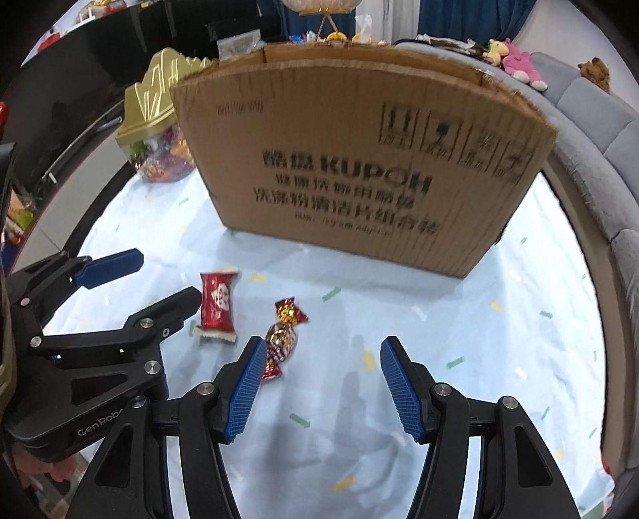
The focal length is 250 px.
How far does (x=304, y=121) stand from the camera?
0.11 m

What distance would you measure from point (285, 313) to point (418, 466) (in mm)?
148

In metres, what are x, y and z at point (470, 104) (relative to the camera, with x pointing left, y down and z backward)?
(-0.065, -0.075, -0.075)

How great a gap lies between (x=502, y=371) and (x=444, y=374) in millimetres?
55

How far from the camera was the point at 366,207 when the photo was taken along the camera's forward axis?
0.15 metres

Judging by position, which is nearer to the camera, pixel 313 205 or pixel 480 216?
pixel 480 216

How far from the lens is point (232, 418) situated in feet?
0.23

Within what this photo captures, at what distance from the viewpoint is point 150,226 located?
0.798 feet

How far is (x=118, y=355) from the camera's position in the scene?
75mm

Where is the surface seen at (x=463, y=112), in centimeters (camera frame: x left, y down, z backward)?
(-6.3, -7.3, -8.0)

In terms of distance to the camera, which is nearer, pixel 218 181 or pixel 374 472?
pixel 374 472

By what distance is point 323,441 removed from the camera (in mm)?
135

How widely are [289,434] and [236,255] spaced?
0.15 meters

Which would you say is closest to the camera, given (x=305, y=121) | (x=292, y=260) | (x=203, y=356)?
(x=305, y=121)

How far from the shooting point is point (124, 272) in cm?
13.3

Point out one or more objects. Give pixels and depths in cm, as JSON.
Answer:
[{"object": "cardboard box", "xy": [359, 159], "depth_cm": 12.4}]

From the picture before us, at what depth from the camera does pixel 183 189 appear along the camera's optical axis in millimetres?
273

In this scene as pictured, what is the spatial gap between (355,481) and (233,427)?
0.11m
